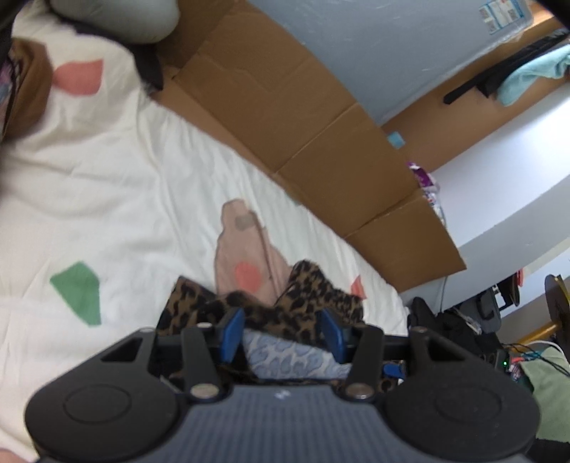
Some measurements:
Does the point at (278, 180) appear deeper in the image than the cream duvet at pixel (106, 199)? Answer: Yes
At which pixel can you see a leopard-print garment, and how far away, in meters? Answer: (314, 303), 0.306m
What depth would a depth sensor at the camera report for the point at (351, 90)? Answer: 0.417m or so.
